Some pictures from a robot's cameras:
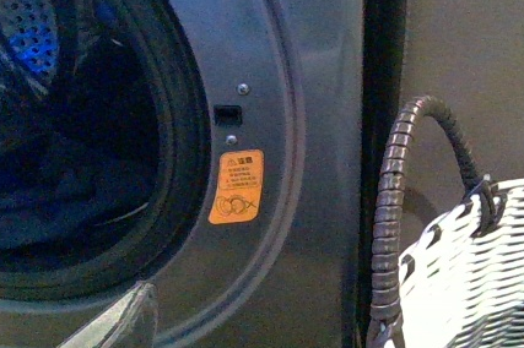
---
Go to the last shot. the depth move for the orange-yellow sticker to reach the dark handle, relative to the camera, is closer
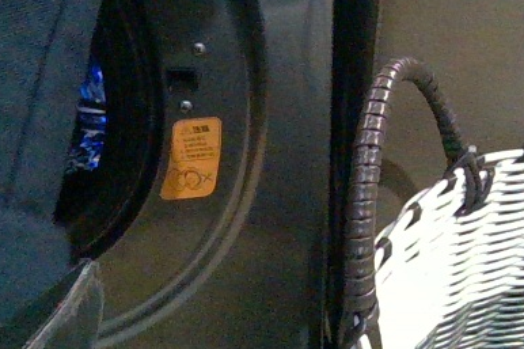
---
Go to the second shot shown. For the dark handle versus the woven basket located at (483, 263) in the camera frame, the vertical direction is up.
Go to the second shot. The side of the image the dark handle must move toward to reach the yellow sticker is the left.
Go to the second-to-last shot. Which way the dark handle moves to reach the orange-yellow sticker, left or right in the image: left.
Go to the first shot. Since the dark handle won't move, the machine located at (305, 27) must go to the right in the image to meet it.
